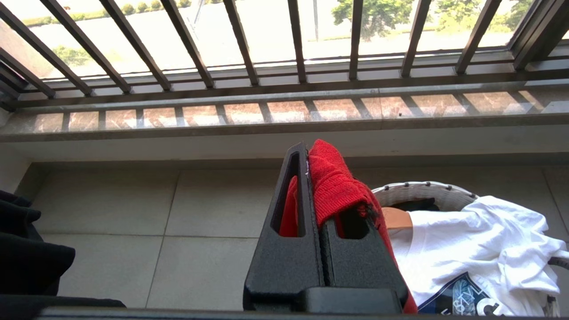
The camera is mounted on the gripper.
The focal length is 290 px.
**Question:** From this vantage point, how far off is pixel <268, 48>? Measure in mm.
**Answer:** 716

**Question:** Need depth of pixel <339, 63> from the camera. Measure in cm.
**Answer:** 75.1

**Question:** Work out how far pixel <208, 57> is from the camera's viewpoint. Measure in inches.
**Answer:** 29.4

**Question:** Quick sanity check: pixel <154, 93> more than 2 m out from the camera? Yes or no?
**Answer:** no

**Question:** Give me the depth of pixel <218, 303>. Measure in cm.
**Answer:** 83.9

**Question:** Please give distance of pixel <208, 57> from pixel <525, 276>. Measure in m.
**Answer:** 0.787

